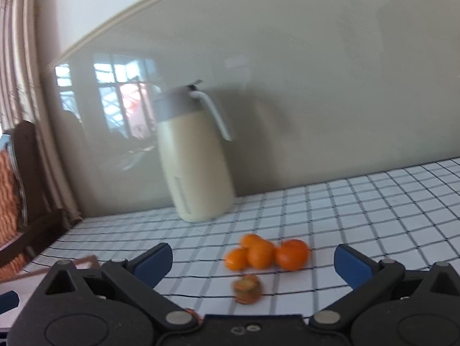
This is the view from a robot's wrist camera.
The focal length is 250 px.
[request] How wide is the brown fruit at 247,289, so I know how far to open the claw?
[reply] 3.3 centimetres
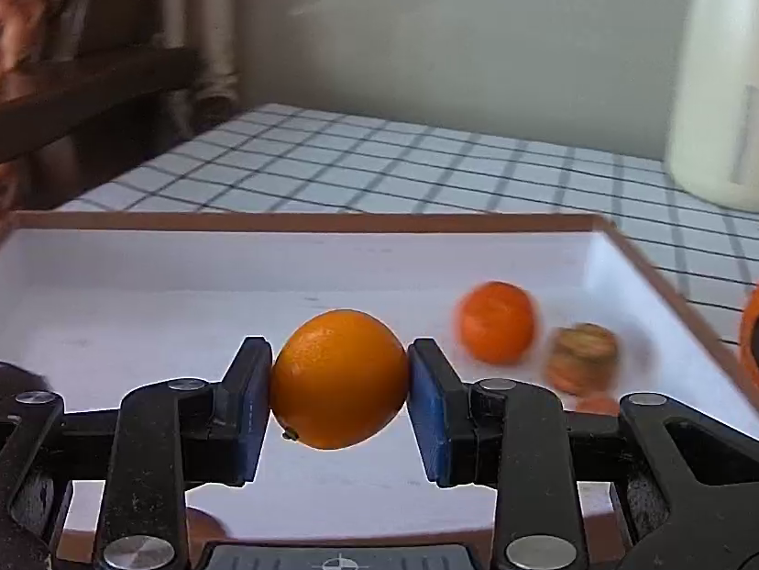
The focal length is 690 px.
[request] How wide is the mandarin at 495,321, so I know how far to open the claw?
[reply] 4.0 centimetres
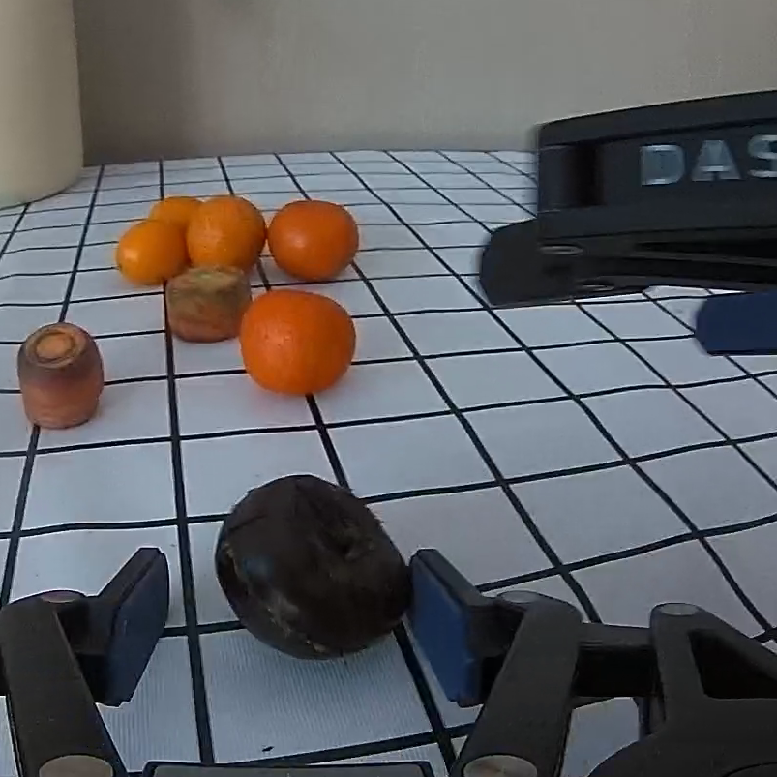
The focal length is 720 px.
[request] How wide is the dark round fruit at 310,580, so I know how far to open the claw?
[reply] 3.4 centimetres
